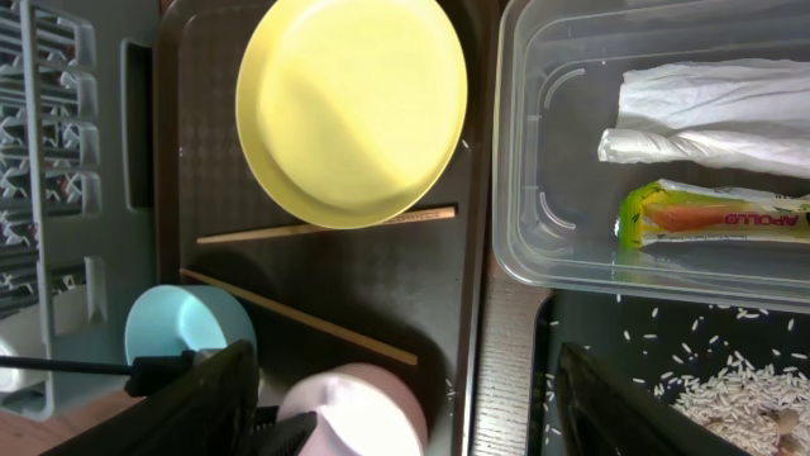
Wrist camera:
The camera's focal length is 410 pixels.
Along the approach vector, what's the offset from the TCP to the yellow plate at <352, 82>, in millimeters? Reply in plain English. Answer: The yellow plate at <352, 82> lies ahead of the gripper tips, along the gripper axis, by 255mm.
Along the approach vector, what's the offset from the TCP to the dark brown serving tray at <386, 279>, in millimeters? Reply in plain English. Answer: The dark brown serving tray at <386, 279> lies ahead of the gripper tips, along the gripper axis, by 200mm.
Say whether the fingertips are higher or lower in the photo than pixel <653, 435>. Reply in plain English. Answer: The fingertips are higher in the photo.
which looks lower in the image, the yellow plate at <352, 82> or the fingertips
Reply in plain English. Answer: The fingertips are lower in the image.
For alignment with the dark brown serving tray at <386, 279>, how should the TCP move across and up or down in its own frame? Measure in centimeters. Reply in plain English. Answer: To line the gripper up with the dark brown serving tray at <386, 279> in its own frame, it should move 1.3cm to the left and 9.8cm down.
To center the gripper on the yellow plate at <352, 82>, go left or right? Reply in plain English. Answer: In the photo, the yellow plate at <352, 82> is found to the left of the gripper.
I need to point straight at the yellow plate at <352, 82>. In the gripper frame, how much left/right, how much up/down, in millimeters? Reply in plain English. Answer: The alignment correction needed for the yellow plate at <352, 82> in the gripper frame is 39mm to the left and 41mm up.
